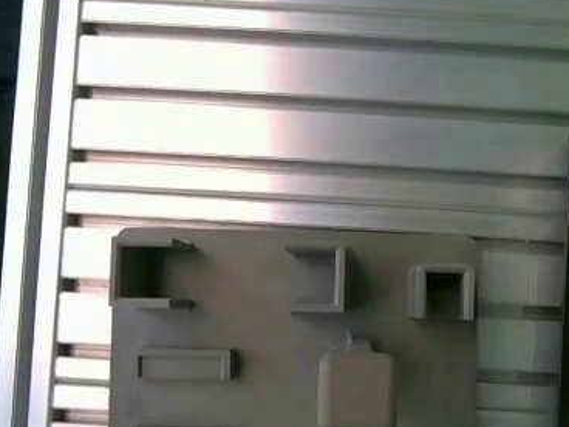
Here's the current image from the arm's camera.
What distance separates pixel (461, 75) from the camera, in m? ~0.376 meters
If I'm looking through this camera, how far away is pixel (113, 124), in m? ~0.401 meters
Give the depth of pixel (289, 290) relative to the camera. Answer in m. ~0.365 meters
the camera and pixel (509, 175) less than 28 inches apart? yep
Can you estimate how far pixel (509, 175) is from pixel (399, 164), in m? ~0.067 meters
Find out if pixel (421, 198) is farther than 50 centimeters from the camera nope
